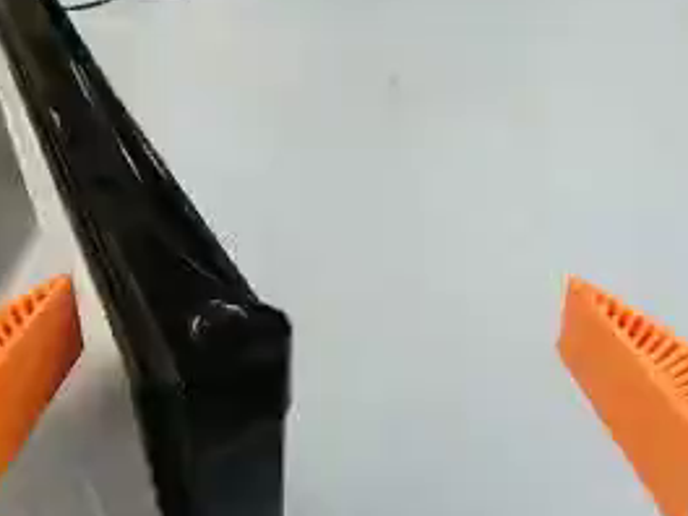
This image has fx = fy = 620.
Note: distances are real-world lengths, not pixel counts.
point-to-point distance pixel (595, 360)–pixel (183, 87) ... 185.1 centimeters
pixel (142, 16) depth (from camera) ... 220.7 centimeters
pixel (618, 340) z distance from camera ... 15.8 centimeters
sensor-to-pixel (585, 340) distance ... 17.9 centimeters
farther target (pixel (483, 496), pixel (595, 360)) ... Pixel (483, 496)
